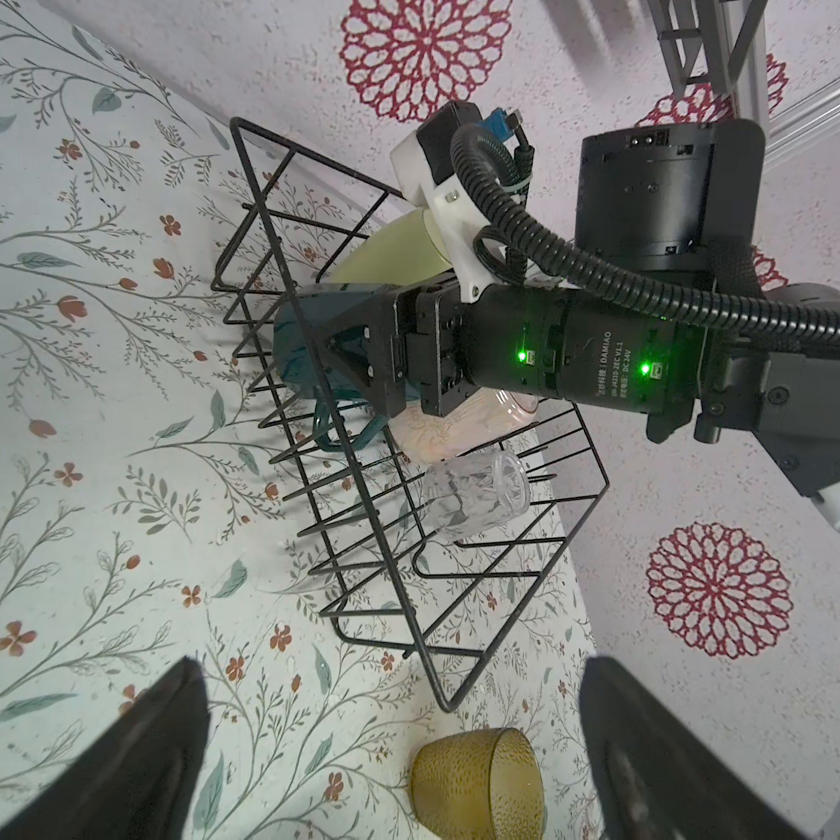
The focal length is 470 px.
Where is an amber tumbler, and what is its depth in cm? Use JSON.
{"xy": [474, 785], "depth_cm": 31.0}
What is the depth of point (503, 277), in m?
0.266
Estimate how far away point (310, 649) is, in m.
0.331
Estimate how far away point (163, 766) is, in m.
0.076
